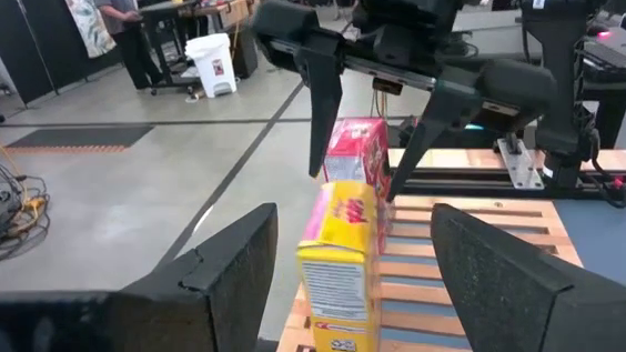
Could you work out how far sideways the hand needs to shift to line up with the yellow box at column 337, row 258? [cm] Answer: left by 0.2 cm
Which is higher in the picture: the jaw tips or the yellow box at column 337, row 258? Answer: the jaw tips
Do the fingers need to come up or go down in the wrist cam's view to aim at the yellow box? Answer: down
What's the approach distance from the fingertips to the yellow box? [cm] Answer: 7.5 cm
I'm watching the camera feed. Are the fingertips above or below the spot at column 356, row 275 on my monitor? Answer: above
